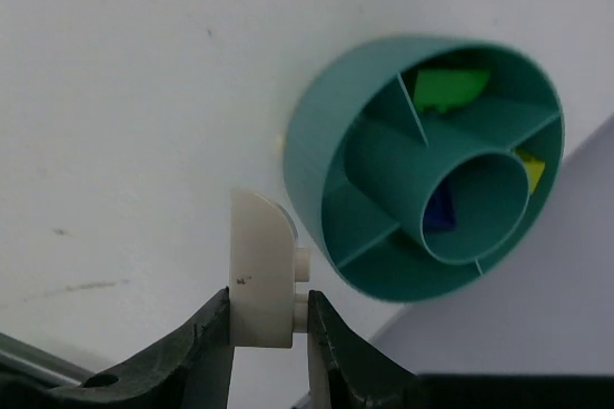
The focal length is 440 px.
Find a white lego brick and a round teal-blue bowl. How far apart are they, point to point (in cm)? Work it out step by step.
White lego brick: pixel (264, 268), depth ~ 13.0 cm
Round teal-blue bowl: pixel (427, 183), depth ~ 20.4 cm
Difference in the image plane ~ 8.1 cm
Depth difference = 20.4 - 13.0 = 7.4 cm
Total distance = sqrt(difference in the image plane**2 + depth difference**2) = sqrt(8.1**2 + 7.4**2) = 11.0 cm
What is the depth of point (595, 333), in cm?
32.2
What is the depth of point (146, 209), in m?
0.291
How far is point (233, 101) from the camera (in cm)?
27.3
